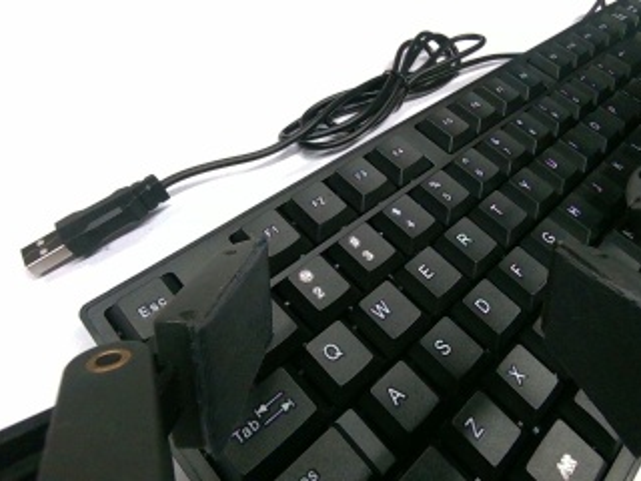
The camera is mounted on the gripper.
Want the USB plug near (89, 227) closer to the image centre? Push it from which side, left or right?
left
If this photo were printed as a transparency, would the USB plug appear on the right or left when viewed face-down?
right
